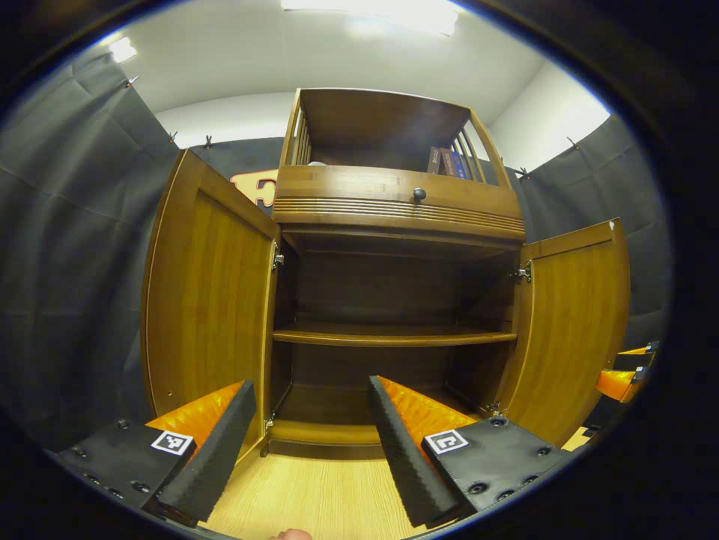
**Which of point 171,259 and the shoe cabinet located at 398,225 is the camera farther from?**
The more distant is the shoe cabinet located at 398,225.

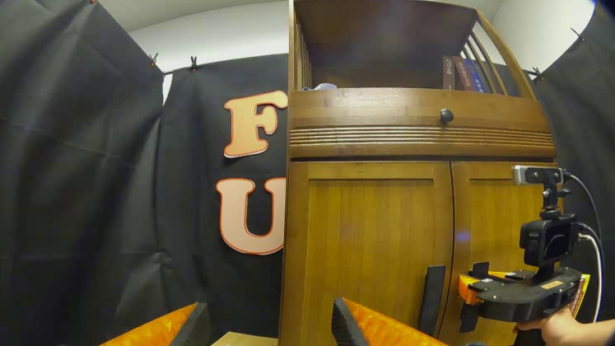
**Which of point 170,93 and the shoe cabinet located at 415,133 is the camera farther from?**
The more distant is point 170,93.

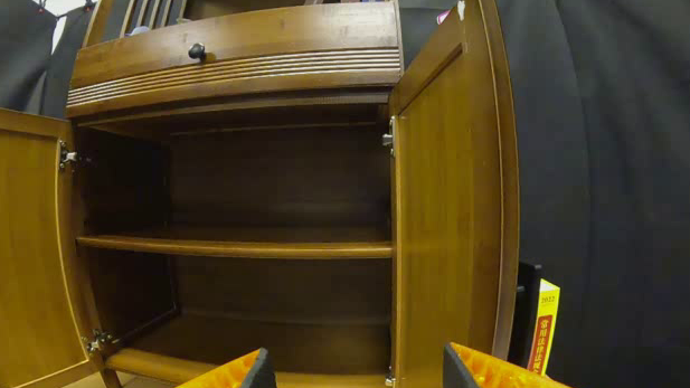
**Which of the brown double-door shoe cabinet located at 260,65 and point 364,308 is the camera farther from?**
The more distant is point 364,308.

